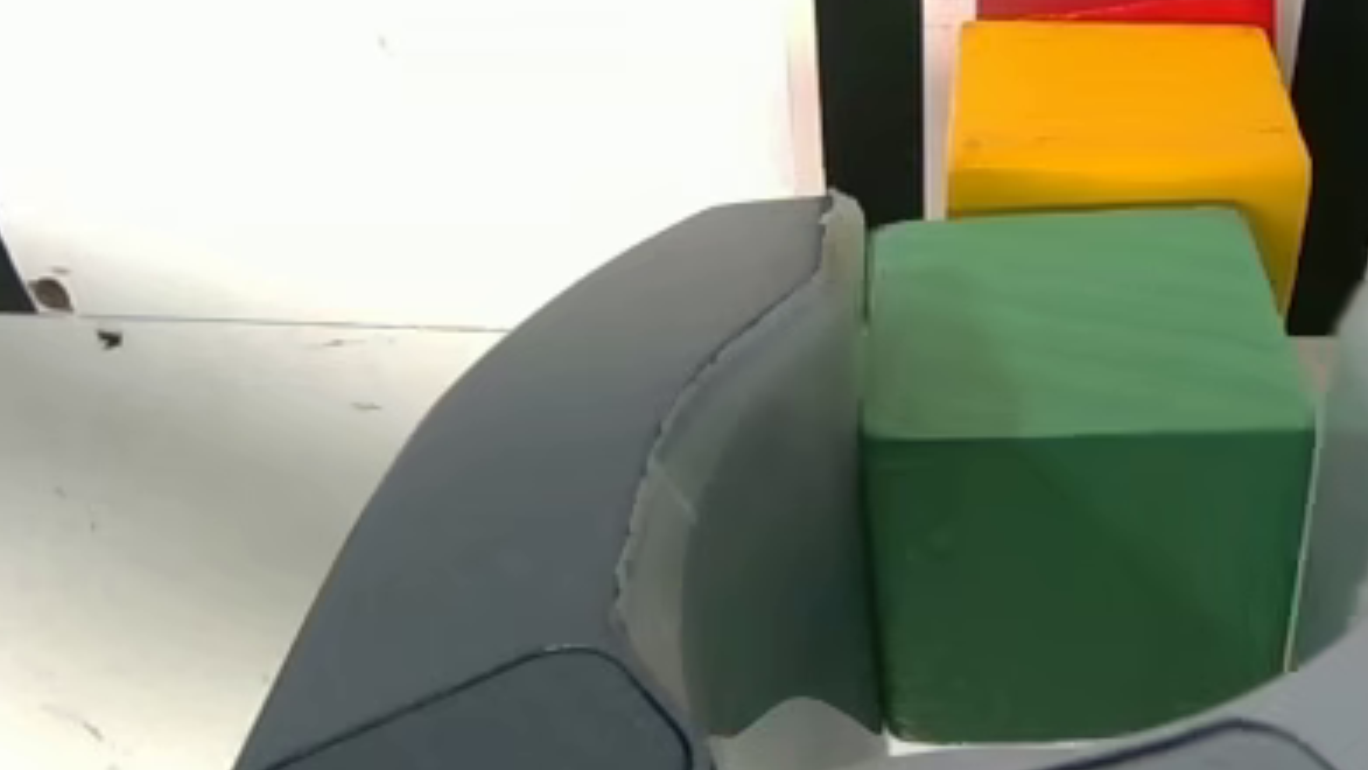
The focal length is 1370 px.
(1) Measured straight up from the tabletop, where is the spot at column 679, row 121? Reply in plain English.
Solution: It's 0.000 m up.
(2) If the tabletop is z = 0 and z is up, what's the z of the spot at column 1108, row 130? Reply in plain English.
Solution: Its height is 0.072 m.
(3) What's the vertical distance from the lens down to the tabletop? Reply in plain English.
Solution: The camera is at 0.218 m.
